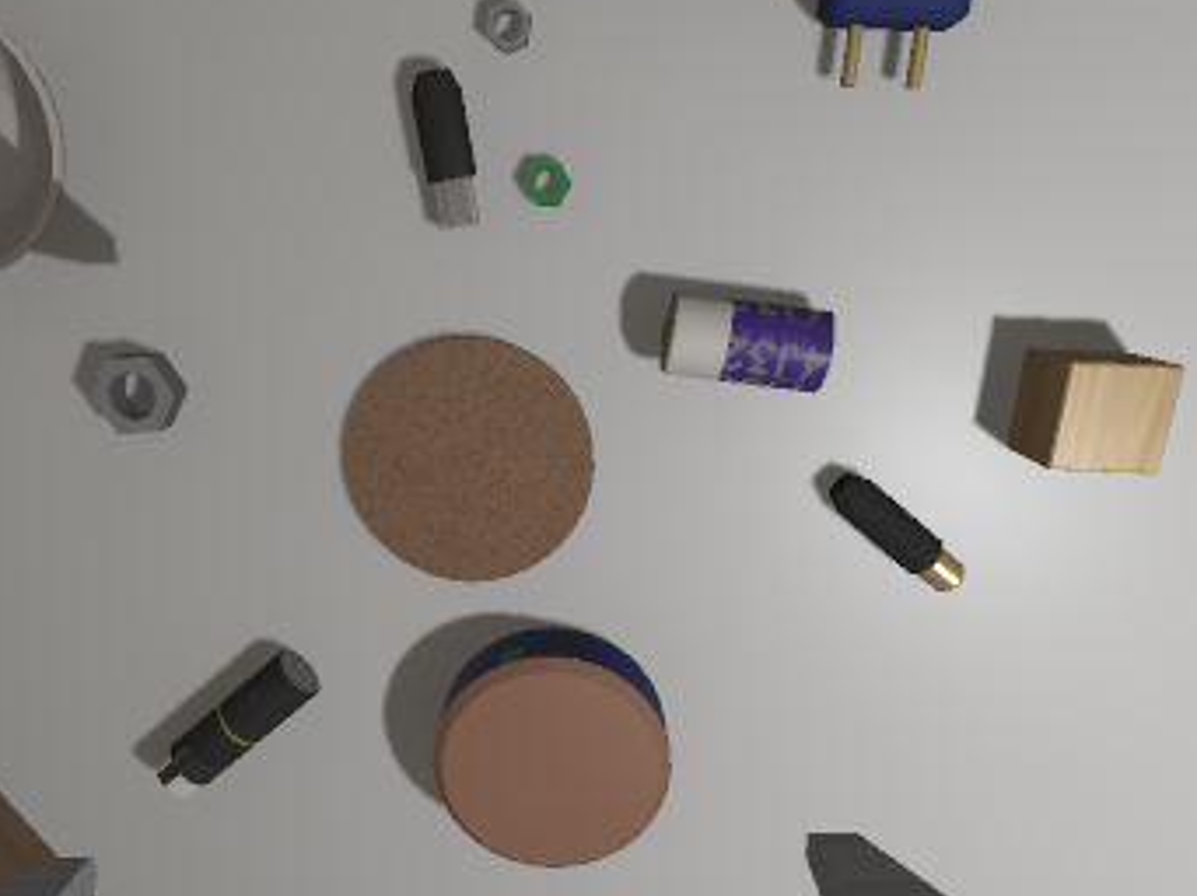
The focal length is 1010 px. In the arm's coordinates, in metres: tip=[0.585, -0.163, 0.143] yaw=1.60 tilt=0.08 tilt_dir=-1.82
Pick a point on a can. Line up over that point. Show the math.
Can: pixel (551, 747)
Going straight down, the gripper lands at: (518, 490)
Gap right in the picture ≈ 0.011 m
Gap up in the picture ≈ -0.084 m
Picture right, in the arm's axes = (cos(yaw), sin(yaw)) = (cos(1.60), sin(1.60)) = (-0.029, 1.000)
Picture up, in the arm's axes = (-sin(yaw), cos(yaw)) = (-1.000, -0.029)
Move = gap right × picture right + gap up × picture up = 0.011 × (-0.029, 1.000) + (-0.084) × (-1.000, -0.029) = (0.084, 0.013) m
New position = tip + move = (0.585, -0.163) + (0.084, 0.013) = (0.669, -0.150) m
Length of the move = √(0.084² + 0.013²) = 0.085 m
Already lined up (within 0.02 m)? 0.085 ≥ 0.02, so no
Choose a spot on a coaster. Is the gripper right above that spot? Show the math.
Coaster: pixel (470, 460)
Going straight down, the gripper lands at: (518, 490)
Gap right in the picture ≈ -0.016 m
Gap up in the picture ≈ 0.011 m
Picture right, in the arm's axes = (cos(yaw), sin(yaw)) = (cos(1.60), sin(1.60)) = (-0.029, 1.000)
Picture up, in the arm's axes = (-sin(yaw), cos(yaw)) = (-1.000, -0.029)
Move = gap right × picture right + gap up × picture up = -0.016 × (-0.029, 1.000) + 0.011 × (-1.000, -0.029) = (-0.011, -0.016) m
New position = tip + move = (0.585, -0.163) + (-0.011, -0.016) = (0.574, -0.179) m
Length of the move = √((-0.011)² + (-0.016)²) = 0.019 m
Lined up (within 0.02 m)? 0.019 < 0.02, so yes
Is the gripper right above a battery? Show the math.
Battery: pixel (747, 341)
Going straight down, the gripper lands at: (518, 490)
Gap right in the picture ≈ 0.074 m
Gap up in the picture ≈ 0.053 m
Picture right, in the arm's axes = (cos(yaw), sin(yaw)) = (cos(1.60), sin(1.60)) = (-0.029, 1.000)
Picture up, in the arm's axes = (-sin(yaw), cos(yaw)) = (-1.000, -0.029)
Move = gap right × picture right + gap up × picture up = 0.074 × (-0.029, 1.000) + 0.053 × (-1.000, -0.029) = (-0.055, 0.072) m
New position = tip + move = (0.585, -0.163) + (-0.055, 0.072) = (0.530, -0.091) m
Length of the move = √((-0.055)² + 0.072²) = 0.091 m
Lined up (within 0.02 m)? 0.091 ≥ 0.02, so no
